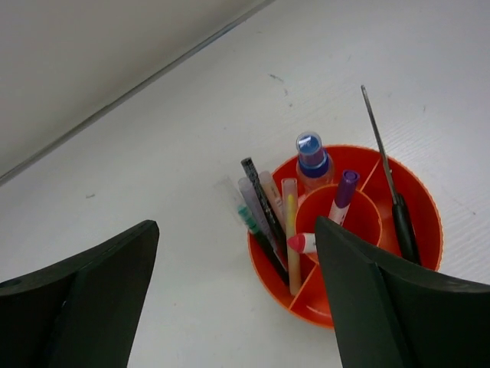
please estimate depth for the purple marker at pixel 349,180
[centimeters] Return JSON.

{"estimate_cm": 20.6}

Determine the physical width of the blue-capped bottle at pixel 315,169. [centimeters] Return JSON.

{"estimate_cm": 2.6}

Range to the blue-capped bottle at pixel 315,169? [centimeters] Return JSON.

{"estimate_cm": 22.0}

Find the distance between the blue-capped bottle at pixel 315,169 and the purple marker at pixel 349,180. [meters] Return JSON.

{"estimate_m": 0.026}

